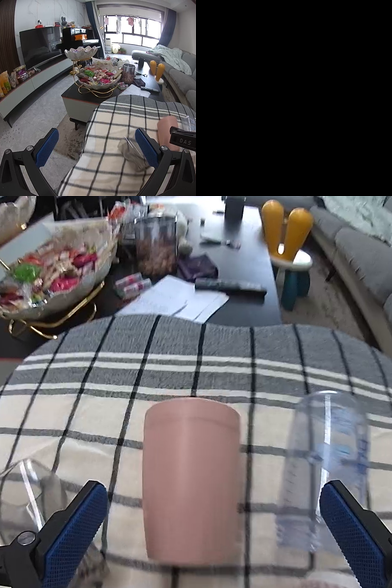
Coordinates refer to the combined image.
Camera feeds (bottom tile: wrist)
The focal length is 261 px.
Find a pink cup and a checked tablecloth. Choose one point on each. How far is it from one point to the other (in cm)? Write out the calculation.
Pink cup: pixel (190, 482), depth ≈ 15.7 cm
Checked tablecloth: pixel (251, 372), depth ≈ 28.5 cm
Gap in the image plane ≈ 10.3 cm
Depth gap = 28.5 - 15.7 = 12.8 cm
Straight-line distance = sqrt(gap in the image plane^2 + depth gap^2) = sqrt(10.3^2 + 12.8^2) = 16.4 cm
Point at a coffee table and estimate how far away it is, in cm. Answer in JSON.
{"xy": [242, 262], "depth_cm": 63.8}
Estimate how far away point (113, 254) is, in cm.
41.7
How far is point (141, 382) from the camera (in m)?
0.270
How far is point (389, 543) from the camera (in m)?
0.060
